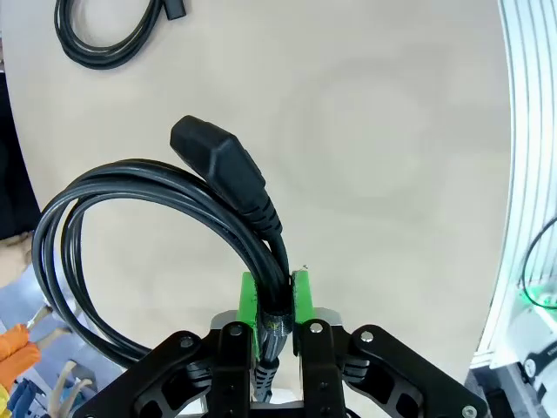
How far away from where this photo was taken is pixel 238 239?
0.425 ft

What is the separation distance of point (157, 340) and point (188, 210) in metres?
0.393

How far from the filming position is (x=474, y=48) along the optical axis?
229mm

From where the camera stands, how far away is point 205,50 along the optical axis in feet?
0.865

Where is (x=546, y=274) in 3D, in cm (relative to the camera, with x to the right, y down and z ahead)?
(54.0, 12.2, 46.1)

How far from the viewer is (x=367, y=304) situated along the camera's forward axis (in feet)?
1.164

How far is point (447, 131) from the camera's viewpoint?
0.874ft

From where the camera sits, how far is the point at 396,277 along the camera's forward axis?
336 mm

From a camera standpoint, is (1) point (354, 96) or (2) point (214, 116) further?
(2) point (214, 116)

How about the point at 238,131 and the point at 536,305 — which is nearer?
the point at 238,131

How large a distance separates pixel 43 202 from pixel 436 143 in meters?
0.493

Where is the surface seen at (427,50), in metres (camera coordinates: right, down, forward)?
(0.137, -0.149, 0.239)

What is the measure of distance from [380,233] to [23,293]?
2582 millimetres

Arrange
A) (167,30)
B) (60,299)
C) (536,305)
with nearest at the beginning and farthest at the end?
1. (60,299)
2. (167,30)
3. (536,305)

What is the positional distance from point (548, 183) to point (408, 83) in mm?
385

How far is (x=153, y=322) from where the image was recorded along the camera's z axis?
16.25 inches

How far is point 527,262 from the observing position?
0.460m

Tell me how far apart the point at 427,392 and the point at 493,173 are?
287mm

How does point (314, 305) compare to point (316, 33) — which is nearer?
point (316, 33)

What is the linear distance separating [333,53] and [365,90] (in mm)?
43

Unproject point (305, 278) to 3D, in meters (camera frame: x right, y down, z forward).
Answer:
(0.012, 0.028, 0.137)

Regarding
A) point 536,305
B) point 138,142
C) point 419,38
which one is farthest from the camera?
point 536,305

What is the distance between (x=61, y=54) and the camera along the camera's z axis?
27.2 cm
